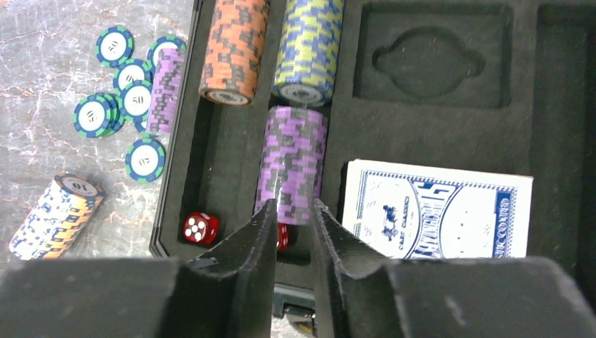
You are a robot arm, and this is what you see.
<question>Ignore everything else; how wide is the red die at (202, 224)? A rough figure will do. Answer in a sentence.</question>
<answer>I'd say 22 mm.</answer>
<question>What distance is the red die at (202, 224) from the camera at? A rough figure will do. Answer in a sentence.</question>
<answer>It's 203 mm away.</answer>
